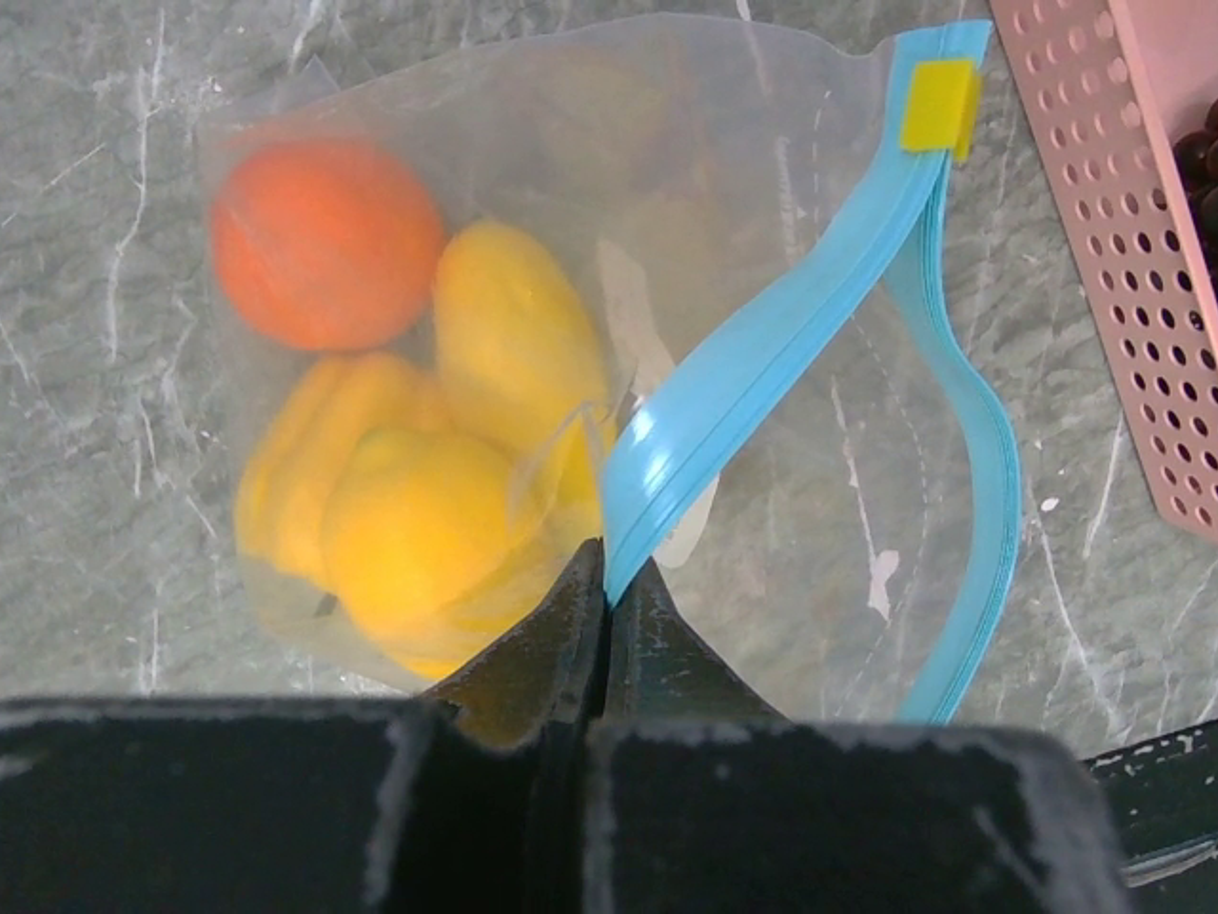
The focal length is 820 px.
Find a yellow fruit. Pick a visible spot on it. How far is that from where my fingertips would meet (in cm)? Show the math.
Where the fingertips would meet: pixel (620, 559), depth ≈ 14.9 cm
Yellow fruit: pixel (518, 341), depth ≈ 28.5 cm
Ahead = object depth − fingertip depth = 28.5 − 14.9 = 13.6 cm
Right of the fingertips ≈ -4.1 cm
Down from the fingertips ≈ -5.9 cm
Total distance = √(ahead² + right² + down²) = √(13.6² + (-4.1)² + (-5.9)²) = 15.4 cm
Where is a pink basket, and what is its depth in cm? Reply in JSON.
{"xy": [1123, 65], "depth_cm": 25.9}
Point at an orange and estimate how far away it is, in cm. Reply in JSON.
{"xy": [368, 210], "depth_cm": 28.9}
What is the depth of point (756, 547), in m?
0.362
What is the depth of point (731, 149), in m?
0.326
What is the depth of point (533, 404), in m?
0.281
